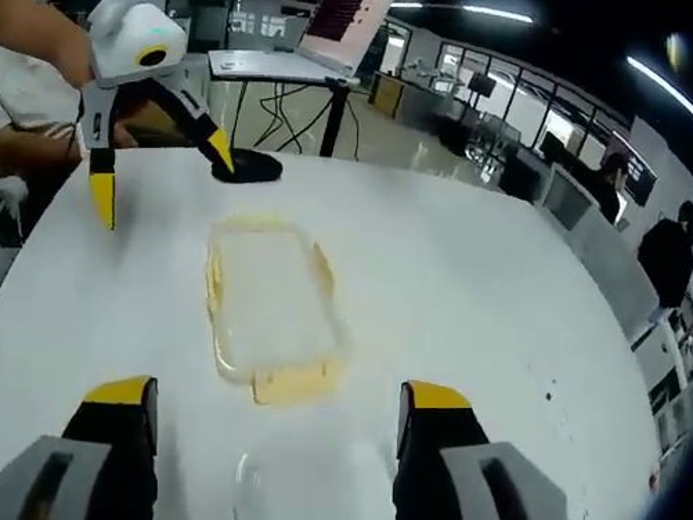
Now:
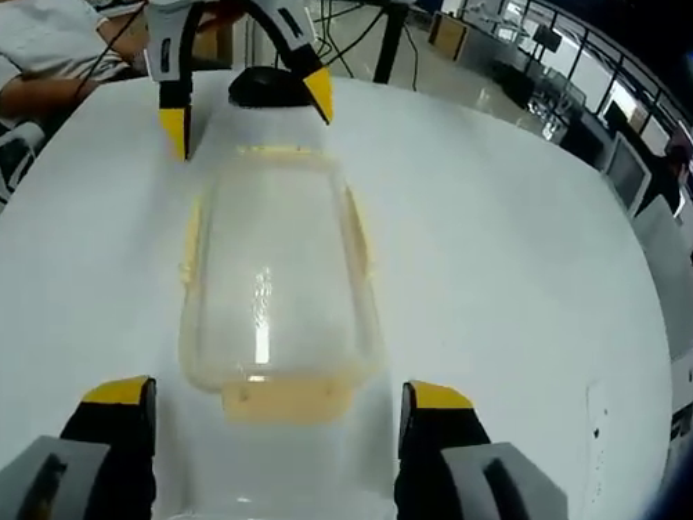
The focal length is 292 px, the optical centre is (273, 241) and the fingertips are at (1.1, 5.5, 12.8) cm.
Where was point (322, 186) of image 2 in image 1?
[295, 241]
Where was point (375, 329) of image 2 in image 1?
[345, 333]
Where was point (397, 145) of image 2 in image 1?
[347, 208]
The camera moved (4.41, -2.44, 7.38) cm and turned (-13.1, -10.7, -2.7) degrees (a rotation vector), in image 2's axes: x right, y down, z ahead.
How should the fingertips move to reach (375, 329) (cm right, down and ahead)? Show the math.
In image 1: (345, 333)
Lens distortion: small
With the camera's turn undone = (345, 333) rotated by (13.1, 10.7, 2.7) degrees = (399, 271)
Disparity in y = 271 - 329 = -58 px
Pixels from centre = 271 - 241 = 30 px
Depth = (focal length × move down - pixels from centre × move ahead) / disparity = (292 × (-2.44) - 30 × 7.38) / (-58) = (-712.48 - 221.4) / (-58) = -933.88 / (-58) = 16.1 cm
Right of the camera ≈ 6.1 cm
Down from the camera ≈ 5.3 cm
Offset = (right, down, depth) - fingertips = (6.1, 5.3, 16.1) - (1.1, 5.5, 12.8) = (5.0, -0.2, 3.3) cm
Between the fingers? no
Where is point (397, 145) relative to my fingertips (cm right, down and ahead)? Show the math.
In image 1: (347, 208)
Lens distortion: too large to triangulate
Depth by eye ≈ 27.5 cm
Right of the camera ≈ 13.1 cm
Down from the camera ≈ -10.0 cm
Offset = (right, down, depth) - fingertips = (13.1, -10.0, 27.5) - (1.1, 5.5, 12.8) = (12.0, -15.5, 14.7) cm
Between the fingers? no
